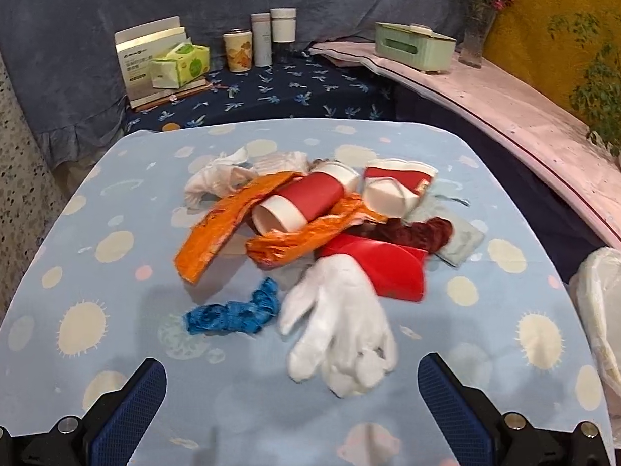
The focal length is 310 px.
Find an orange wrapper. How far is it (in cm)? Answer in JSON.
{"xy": [213, 238], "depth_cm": 24.3}
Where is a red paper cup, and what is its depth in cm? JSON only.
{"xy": [309, 200], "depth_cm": 26.4}
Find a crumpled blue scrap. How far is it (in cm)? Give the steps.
Location: (233, 313)
Edge pixels: (192, 335), (279, 298)
Size in the image = √((279 - 192)² + (335 - 298)²) = 95 px
Actual size ≈ 8.0 cm
Distance = focal length × actual size / size in the image = 310 × 8.0 / 95 = 26.1 cm
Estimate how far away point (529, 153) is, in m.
0.403
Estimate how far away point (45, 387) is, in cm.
20.5
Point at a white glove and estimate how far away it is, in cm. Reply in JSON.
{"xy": [339, 323], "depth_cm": 22.6}
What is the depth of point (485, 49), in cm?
84.7
